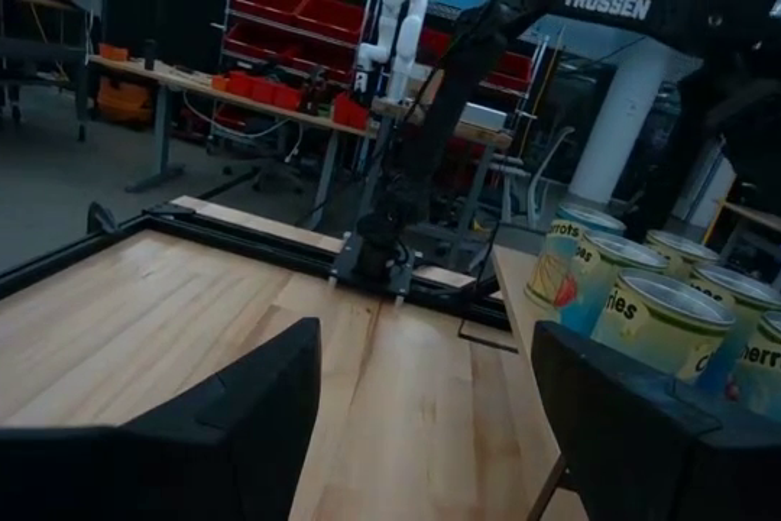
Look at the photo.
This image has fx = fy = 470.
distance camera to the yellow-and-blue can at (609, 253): 35.7 cm
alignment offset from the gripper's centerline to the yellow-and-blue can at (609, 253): 15.2 cm to the right, then 6.1 cm down
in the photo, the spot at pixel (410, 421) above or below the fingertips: below
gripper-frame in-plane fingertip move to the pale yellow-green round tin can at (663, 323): 15.2 cm to the right, then 7.6 cm down
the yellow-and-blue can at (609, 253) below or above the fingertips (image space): above
